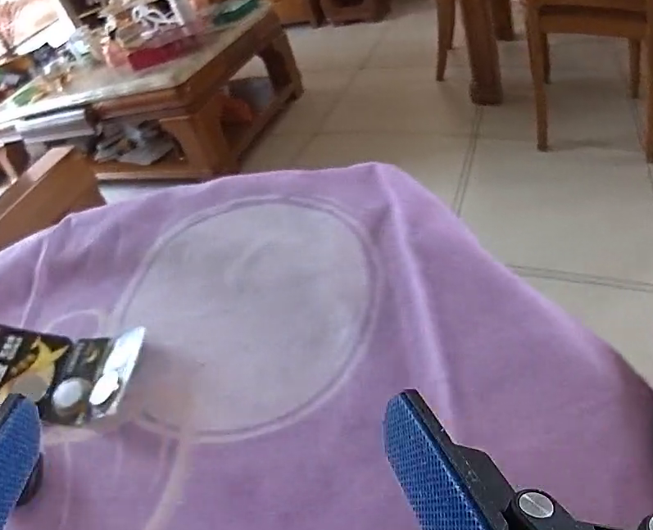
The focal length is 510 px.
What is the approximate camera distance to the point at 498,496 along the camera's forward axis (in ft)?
0.270

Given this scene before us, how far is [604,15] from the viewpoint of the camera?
1220 mm

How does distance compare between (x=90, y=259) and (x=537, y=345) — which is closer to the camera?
(x=537, y=345)

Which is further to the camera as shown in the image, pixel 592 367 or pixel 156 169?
pixel 156 169

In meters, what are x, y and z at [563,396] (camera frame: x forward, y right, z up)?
(0.184, 0.098, -0.050)

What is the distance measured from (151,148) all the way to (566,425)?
2001mm

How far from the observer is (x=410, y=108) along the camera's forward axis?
1.930 m

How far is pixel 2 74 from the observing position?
2.607 m

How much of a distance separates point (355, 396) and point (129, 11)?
2.307 meters

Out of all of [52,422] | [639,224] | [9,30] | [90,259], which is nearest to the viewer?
[52,422]

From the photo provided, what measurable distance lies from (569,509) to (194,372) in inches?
7.23

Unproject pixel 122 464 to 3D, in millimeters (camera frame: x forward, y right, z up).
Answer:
(209, -91, -94)

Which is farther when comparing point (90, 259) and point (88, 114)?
point (88, 114)

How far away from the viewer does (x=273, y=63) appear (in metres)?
2.107

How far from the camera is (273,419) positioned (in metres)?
0.214

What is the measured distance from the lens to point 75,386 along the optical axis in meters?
0.248

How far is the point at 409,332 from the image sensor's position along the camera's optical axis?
226 millimetres

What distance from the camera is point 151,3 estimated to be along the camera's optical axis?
195.9cm

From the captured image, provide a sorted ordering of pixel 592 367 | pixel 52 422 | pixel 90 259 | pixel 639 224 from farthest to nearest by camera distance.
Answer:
pixel 639 224
pixel 90 259
pixel 52 422
pixel 592 367

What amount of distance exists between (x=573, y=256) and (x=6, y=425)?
4.395 ft

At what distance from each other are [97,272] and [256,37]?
5.850 feet

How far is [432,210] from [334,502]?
173 mm

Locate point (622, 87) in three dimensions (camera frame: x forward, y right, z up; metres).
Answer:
(1.723, 1.244, 0.695)
